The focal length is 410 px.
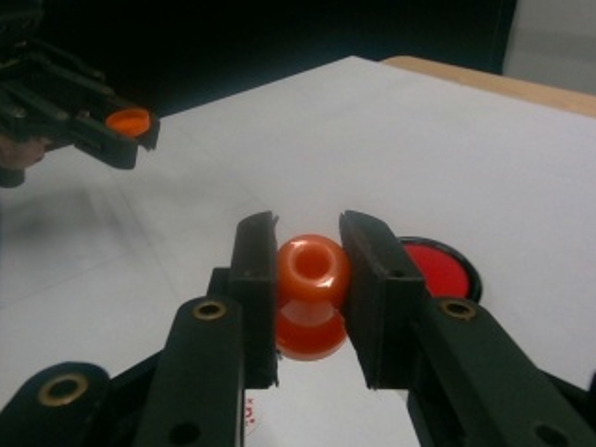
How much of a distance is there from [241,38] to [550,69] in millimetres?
1262

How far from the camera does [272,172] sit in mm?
364

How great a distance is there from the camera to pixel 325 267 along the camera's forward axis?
0.270 ft

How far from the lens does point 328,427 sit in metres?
0.18

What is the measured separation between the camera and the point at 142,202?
347 mm

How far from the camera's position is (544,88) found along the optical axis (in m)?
0.48

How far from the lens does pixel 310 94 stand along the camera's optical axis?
506 mm

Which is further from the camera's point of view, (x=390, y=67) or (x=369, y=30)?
(x=369, y=30)

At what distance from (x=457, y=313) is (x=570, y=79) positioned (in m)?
1.75

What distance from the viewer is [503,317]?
0.709 ft

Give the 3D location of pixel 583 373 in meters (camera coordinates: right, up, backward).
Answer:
(0.128, -0.067, -0.188)

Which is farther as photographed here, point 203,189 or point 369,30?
point 369,30

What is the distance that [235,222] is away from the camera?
12.20 inches

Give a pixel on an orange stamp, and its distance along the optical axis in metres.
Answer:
(311,295), 0.082 metres

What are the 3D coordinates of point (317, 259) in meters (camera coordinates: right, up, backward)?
(0.004, -0.007, -0.082)

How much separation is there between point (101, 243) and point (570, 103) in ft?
1.58

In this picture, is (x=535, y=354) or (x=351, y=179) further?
(x=351, y=179)

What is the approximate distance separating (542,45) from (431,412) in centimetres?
177.5
